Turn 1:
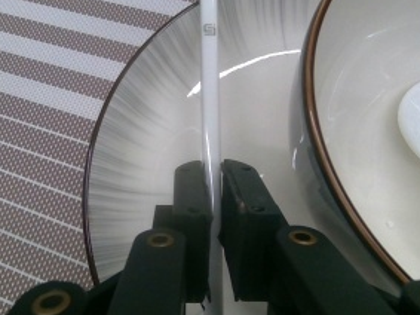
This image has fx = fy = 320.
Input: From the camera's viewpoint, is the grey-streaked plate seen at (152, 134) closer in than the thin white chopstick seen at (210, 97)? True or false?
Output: false
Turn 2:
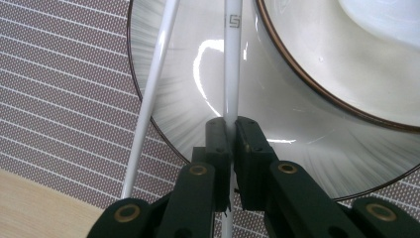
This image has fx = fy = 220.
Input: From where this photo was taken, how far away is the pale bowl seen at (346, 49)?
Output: 11.9 centimetres
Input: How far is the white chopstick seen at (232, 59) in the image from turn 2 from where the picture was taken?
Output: 8.7 centimetres
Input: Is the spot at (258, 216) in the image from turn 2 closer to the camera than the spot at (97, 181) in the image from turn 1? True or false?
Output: false
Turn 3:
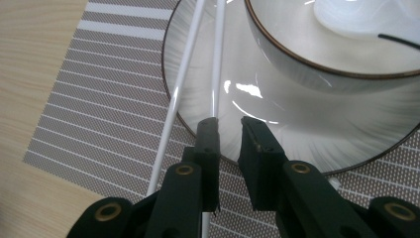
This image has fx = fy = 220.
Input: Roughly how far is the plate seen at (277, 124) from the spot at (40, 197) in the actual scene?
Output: 22.9 centimetres
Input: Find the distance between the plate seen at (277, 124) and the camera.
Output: 15.9 centimetres
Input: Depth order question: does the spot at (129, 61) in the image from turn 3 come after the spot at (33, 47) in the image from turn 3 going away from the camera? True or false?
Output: false
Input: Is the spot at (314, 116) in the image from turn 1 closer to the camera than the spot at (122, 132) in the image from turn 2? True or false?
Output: true
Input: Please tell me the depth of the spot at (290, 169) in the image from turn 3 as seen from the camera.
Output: 6.9 centimetres
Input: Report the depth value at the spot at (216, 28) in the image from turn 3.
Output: 18.1 centimetres
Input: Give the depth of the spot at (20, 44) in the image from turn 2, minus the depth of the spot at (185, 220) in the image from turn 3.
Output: 11.6 centimetres
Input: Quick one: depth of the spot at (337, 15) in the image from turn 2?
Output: 11.8 centimetres
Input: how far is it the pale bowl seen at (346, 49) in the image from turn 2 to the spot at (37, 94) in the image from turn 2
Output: 21.6 centimetres
